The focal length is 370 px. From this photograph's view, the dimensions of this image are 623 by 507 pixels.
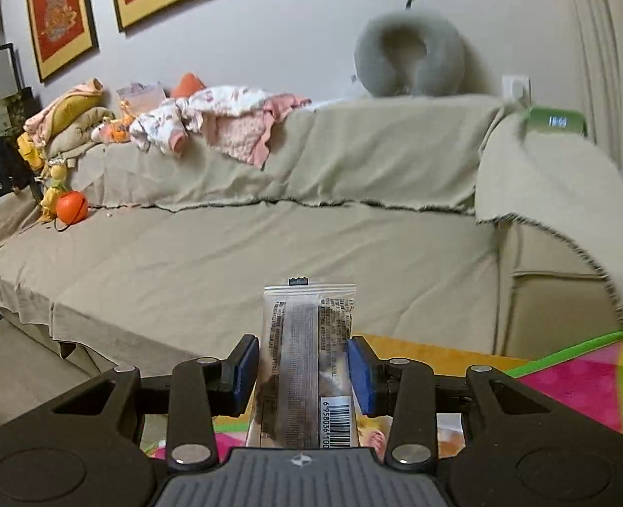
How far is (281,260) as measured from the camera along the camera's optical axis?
2.605 ft

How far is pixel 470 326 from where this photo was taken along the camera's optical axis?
532 mm

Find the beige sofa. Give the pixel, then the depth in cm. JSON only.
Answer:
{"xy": [246, 247], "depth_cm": 86.5}

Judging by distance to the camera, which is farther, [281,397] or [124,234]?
[124,234]

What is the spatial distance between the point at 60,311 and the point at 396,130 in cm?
102.9

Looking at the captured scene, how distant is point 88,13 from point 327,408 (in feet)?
6.717

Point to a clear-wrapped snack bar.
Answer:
(309, 358)

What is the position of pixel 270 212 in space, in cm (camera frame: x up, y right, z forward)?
(11.5, -11.4, 103.6)

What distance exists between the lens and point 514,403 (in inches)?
2.88

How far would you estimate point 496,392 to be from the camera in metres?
0.079

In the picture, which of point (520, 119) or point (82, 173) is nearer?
point (520, 119)

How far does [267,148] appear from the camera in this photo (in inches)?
41.81

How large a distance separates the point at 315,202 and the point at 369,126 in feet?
0.881

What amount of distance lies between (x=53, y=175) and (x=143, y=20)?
839 mm

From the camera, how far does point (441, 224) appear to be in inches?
32.66

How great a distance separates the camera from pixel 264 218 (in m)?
1.001

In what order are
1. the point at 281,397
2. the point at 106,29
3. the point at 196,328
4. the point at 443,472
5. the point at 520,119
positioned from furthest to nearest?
the point at 106,29 → the point at 520,119 → the point at 196,328 → the point at 281,397 → the point at 443,472

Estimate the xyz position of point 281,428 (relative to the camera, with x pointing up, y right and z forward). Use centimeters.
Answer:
(-6.0, -1.0, 11.8)

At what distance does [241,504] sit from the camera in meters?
0.045
